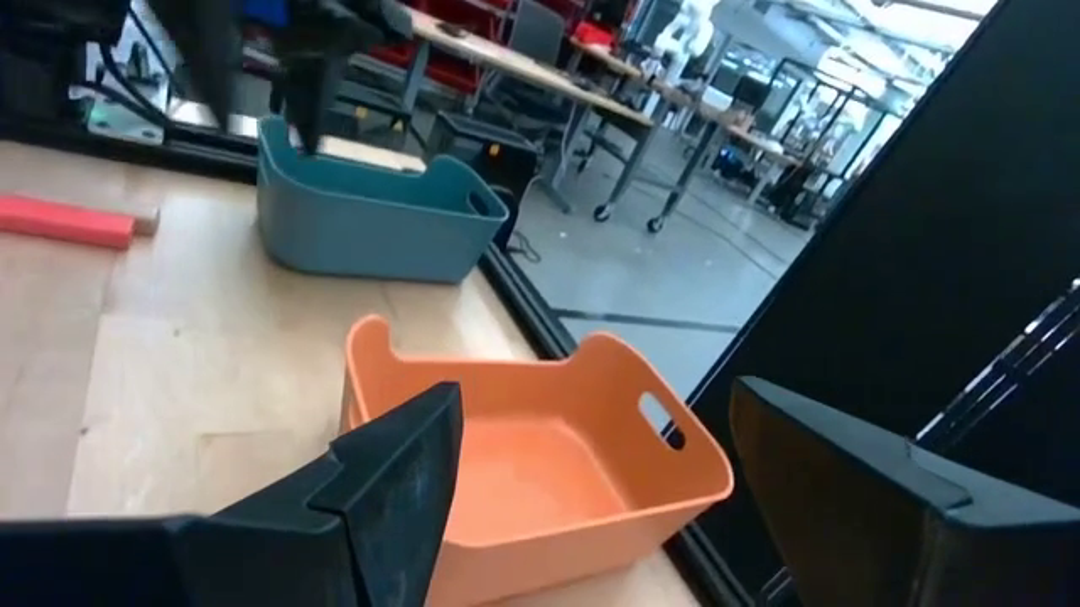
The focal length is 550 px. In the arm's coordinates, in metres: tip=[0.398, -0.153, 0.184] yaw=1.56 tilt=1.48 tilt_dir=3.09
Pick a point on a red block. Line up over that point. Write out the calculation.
Red block: pixel (39, 218)
Going straight down, the gripper lands: below the image
Gap right in the image ≈ -0.289 m
Gap up in the image ≈ 0.239 m
Image right, in the arm's axes = (cos(yaw), sin(yaw)) = (cos(1.56), sin(1.56)) = (0.011, 1.000)
Image up, in the arm's axes = (-sin(yaw), cos(yaw)) = (-1.000, 0.011)
Move = gap right × image right + gap up × image up = -0.289 × (0.011, 1.000) + 0.239 × (-1.000, 0.011) = (-0.242, -0.286) m
Goal = tip + move = (0.398, -0.153) + (-0.242, -0.286) = (0.156, -0.439) m
Length of the move = √((-0.242)² + (-0.286)²) = 0.375 m
Lined up already (within 0.02 m)? 0.375 ≥ 0.02, so no
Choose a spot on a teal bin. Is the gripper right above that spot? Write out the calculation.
Teal bin: pixel (358, 220)
Going straight down, the gripper lands: below the image
Gap right in the image ≈ -0.116 m
Gap up in the image ≈ 0.310 m
Image right, in the arm's axes = (cos(yaw), sin(yaw)) = (cos(1.56), sin(1.56)) = (0.011, 1.000)
Image up, in the arm's axes = (-sin(yaw), cos(yaw)) = (-1.000, 0.011)
Move = gap right × image right + gap up × image up = -0.116 × (0.011, 1.000) + 0.310 × (-1.000, 0.011) = (-0.311, -0.113) m
Goal = tip + move = (0.398, -0.153) + (-0.311, -0.113) = (0.087, -0.266) m
Length of the move = √((-0.311)² + (-0.113)²) = 0.331 m
Lined up (within 0.02 m)? 0.331 ≥ 0.02, so no
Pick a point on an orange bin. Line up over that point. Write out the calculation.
Orange bin: pixel (579, 489)
Going straight down, the gripper lands: below the image
Gap right in the image ≈ 0.088 m
Gap up in the image ≈ 0.176 m
Image right, in the arm's axes = (cos(yaw), sin(yaw)) = (cos(1.56), sin(1.56)) = (0.011, 1.000)
Image up, in the arm's axes = (-sin(yaw), cos(yaw)) = (-1.000, 0.011)
Move = gap right × image right + gap up × image up = 0.088 × (0.011, 1.000) + 0.176 × (-1.000, 0.011) = (-0.175, 0.090) m
Goal = tip + move = (0.398, -0.153) + (-0.175, 0.090) = (0.223, -0.063) m
Length of the move = √((-0.175)² + 0.090²) = 0.197 m
Lined up already (within 0.02 m)? 0.197 ≥ 0.02, so no
